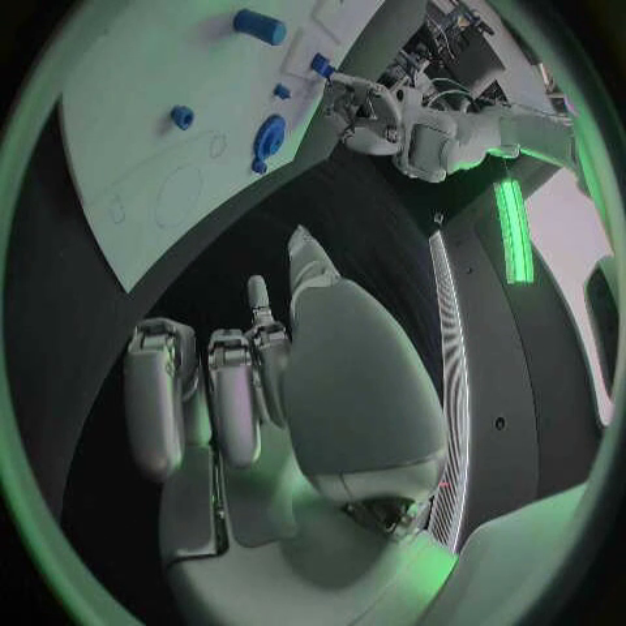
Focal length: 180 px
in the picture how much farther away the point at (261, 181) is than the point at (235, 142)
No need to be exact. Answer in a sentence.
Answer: The point at (261, 181) is farther by 6 inches.
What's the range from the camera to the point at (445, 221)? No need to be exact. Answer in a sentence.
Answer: It's roughly 89 inches from the lens.
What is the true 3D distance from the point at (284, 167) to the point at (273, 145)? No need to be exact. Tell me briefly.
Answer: Roughly 7 inches.
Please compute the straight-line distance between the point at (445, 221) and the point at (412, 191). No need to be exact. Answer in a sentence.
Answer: It comes to 28 inches.
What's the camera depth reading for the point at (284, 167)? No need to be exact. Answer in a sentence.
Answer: I'd estimate 15 inches.
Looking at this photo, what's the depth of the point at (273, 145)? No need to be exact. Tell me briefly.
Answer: Around 8 inches.
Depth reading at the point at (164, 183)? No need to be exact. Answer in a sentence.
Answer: It's 4 inches away.
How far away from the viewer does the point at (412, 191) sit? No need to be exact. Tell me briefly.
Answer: About 89 inches.
